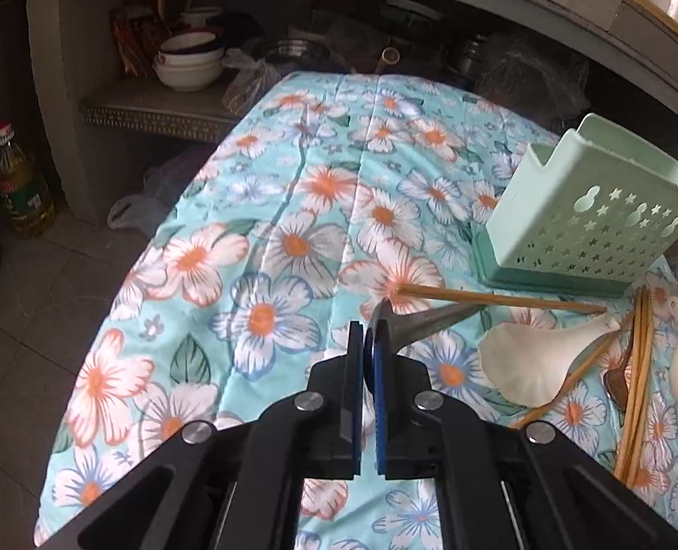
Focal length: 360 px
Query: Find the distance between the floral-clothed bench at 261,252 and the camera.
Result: 230mm
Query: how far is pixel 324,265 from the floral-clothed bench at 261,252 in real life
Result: 42mm
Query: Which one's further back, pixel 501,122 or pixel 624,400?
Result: pixel 501,122
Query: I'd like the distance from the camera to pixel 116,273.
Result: 771mm
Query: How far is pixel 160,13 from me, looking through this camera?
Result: 674mm
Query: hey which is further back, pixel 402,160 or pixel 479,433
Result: pixel 402,160
